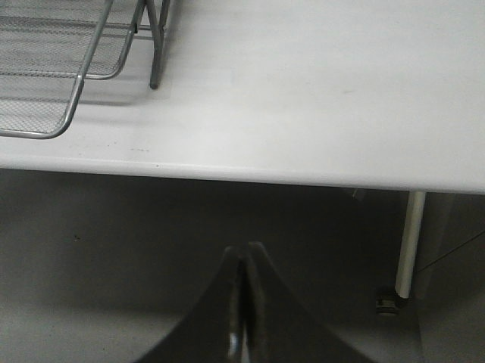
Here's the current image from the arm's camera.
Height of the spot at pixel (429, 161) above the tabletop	0.0 centimeters
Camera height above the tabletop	36.8 centimeters
